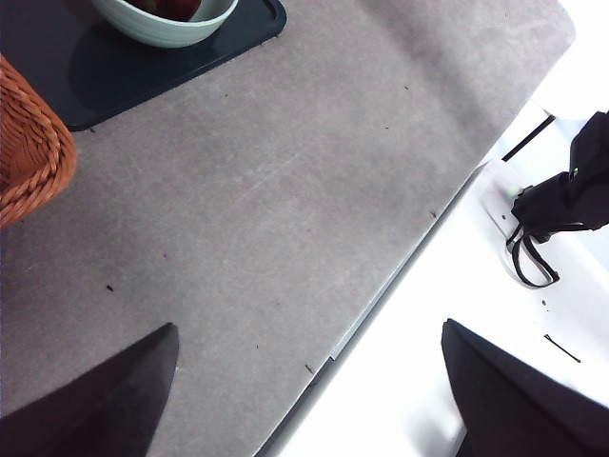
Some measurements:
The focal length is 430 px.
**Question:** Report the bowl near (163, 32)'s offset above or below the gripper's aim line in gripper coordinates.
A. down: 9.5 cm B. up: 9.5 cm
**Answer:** B.

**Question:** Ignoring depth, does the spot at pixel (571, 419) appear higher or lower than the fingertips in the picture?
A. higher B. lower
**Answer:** B.

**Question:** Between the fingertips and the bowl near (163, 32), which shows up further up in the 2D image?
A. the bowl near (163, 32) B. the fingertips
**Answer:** A.

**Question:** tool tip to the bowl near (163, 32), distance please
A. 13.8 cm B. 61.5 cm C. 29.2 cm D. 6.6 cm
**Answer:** C.

